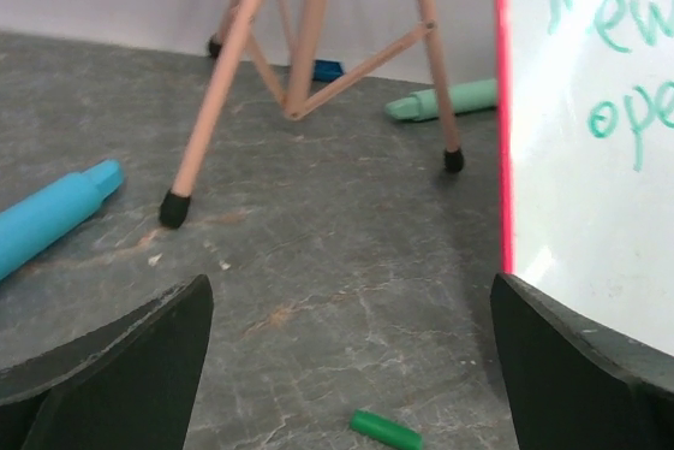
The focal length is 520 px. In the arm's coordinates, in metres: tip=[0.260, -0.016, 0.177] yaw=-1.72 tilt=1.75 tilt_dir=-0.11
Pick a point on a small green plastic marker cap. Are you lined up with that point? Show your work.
Small green plastic marker cap: at (380, 428)
Going straight down, the gripper lands: below the picture
Error right in the picture: about 0.049 m
Error up in the picture: about 0.049 m
Picture right, in the arm's axes = (cos(yaw), sin(yaw)) = (cos(-1.72), sin(-1.72)) = (-0.149, -0.989)
Picture up, in the arm's axes = (-sin(yaw), cos(yaw)) = (0.989, -0.149)
Move = error right * picture right + error up * picture up = 0.049 * (-0.149, -0.989) + 0.049 * (0.989, -0.149) = (0.041, -0.056) m
Goal = tip + move = (0.260, -0.016) + (0.041, -0.056) = (0.301, -0.072) m
Length of the move = sqrt(0.041^2 + (-0.056)^2) = 0.069 m
Lined up (within 0.02 m)? 0.069 >= 0.02, so no
